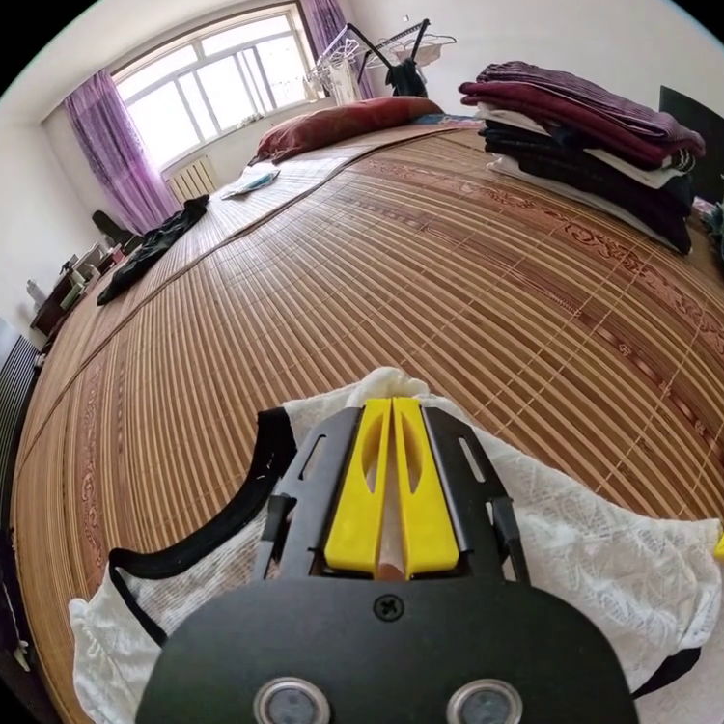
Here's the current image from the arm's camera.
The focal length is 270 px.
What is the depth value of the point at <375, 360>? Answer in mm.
Somewhere near 229 mm.
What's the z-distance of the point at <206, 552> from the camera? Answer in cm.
It's 15.6 cm away.
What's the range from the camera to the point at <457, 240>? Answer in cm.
29.2 cm or so.
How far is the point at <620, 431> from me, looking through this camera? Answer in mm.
It's roughly 133 mm from the lens.
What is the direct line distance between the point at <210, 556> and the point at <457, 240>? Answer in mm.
That's roughly 388 mm.
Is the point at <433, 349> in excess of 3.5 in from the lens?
yes
